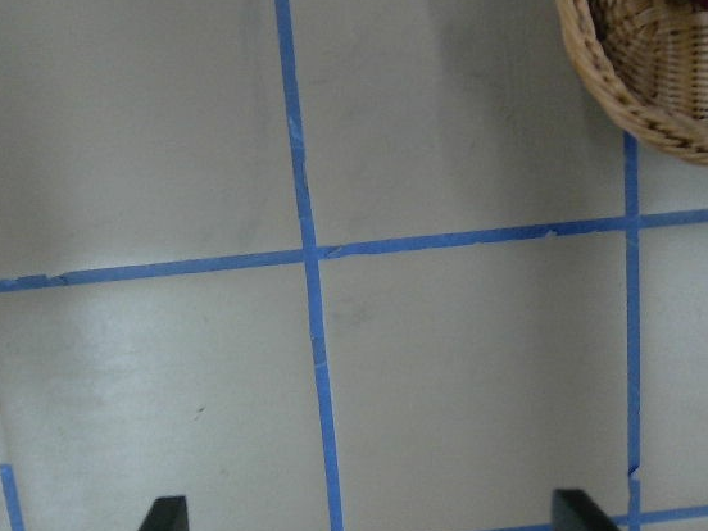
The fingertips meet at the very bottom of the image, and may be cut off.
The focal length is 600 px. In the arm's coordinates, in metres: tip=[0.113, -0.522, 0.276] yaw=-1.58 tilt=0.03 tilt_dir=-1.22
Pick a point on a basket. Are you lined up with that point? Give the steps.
Basket: at (648, 53)
Where the gripper would land: (328, 331)
Offset right in the image ~ 0.222 m
Offset up in the image ~ 0.189 m
Image right, in the arm's axes = (cos(yaw), sin(yaw)) = (cos(-1.58), sin(-1.58)) = (-0.009, -1.000)
Image up, in the arm's axes = (-sin(yaw), cos(yaw)) = (1.000, -0.009)
Move = offset right * image right + offset up * image up = 0.222 * (-0.009, -1.000) + 0.189 * (1.000, -0.009) = (0.187, -0.224) m
New position = tip + move = (0.113, -0.522) + (0.187, -0.224) = (0.300, -0.746) m
Distance to move = sqrt(0.187**2 + (-0.224)**2) = 0.292 m
Lined up (within 0.02 m)? 0.292 >= 0.02, so no
